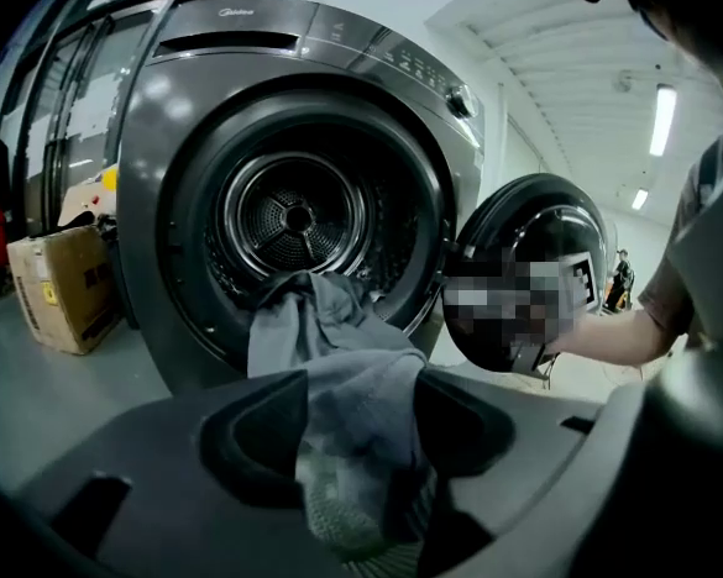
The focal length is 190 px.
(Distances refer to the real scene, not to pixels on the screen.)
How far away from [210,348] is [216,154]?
257 millimetres

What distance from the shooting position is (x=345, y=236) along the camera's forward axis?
29.03 inches

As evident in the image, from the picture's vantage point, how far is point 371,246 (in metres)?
0.727

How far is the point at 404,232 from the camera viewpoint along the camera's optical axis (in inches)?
22.49

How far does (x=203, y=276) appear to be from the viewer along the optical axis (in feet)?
0.641

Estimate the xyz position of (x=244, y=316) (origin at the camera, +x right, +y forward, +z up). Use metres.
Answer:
(-0.176, 0.251, -0.043)

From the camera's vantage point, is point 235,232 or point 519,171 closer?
point 235,232

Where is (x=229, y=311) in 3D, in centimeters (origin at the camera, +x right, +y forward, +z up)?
(-18.7, 23.0, -3.4)

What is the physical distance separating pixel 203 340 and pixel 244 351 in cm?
6.4

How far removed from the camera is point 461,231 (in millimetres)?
325

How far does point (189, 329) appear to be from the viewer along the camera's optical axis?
200mm

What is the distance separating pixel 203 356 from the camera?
216 millimetres

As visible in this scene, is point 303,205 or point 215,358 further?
point 303,205

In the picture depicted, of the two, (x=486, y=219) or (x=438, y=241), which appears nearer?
(x=486, y=219)

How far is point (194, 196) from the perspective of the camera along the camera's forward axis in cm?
15.7

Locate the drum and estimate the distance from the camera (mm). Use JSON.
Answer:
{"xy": [294, 219], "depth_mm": 633}

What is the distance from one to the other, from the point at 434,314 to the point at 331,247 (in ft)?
1.602

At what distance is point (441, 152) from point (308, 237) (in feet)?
1.810
